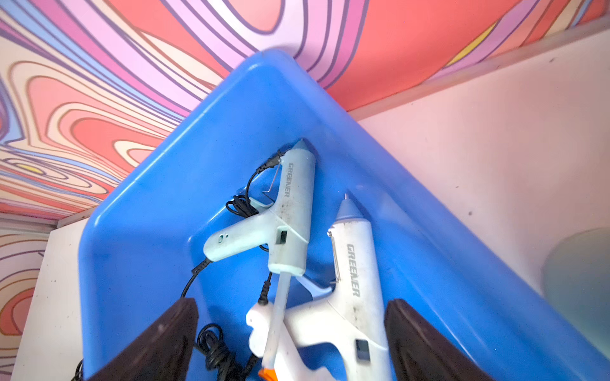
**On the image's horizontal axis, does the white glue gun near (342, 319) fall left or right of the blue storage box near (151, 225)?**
Right.

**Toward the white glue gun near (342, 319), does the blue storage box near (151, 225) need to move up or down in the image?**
Down.

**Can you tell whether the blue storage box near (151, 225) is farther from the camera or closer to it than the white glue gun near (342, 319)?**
Farther.

